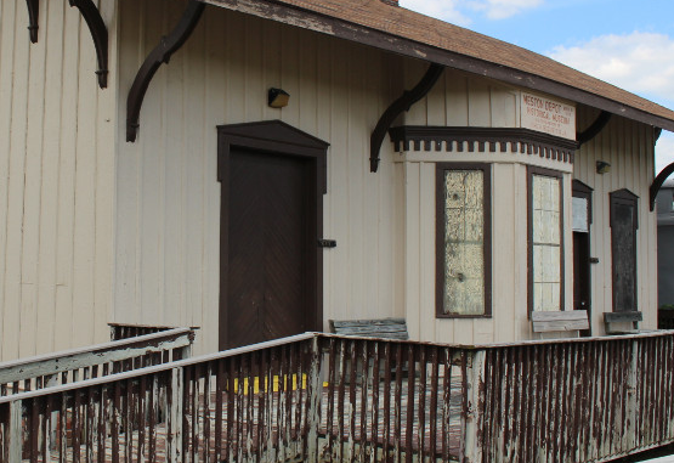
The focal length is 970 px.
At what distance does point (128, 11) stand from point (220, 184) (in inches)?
68.7

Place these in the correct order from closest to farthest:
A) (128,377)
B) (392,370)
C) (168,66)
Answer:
1. (128,377)
2. (392,370)
3. (168,66)

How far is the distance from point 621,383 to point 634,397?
0.25 metres

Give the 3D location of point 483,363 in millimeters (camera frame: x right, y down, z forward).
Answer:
(929, 845, 6383)

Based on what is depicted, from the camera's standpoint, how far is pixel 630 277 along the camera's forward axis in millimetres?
14898

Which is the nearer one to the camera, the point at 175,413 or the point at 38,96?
the point at 175,413

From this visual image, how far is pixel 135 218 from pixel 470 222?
3.91 meters

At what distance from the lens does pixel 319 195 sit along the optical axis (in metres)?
9.67

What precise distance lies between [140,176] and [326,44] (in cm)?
286

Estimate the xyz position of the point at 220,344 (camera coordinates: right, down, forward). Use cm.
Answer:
(-105, 101, 867)

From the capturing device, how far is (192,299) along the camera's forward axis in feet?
27.7

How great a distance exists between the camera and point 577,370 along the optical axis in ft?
24.4

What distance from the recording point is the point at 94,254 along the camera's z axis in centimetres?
802

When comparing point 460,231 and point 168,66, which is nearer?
point 168,66

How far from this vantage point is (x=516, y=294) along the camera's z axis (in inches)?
410

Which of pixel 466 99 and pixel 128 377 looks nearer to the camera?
pixel 128 377

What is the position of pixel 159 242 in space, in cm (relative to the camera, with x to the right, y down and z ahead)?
(-151, 9, 819)

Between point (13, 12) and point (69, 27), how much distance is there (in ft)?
3.62

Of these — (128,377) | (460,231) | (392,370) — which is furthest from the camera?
(460,231)

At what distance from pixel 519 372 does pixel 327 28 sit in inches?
128

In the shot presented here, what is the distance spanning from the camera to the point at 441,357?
20.8 ft

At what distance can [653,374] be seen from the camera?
851 cm

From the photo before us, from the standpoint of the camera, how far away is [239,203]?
909 centimetres
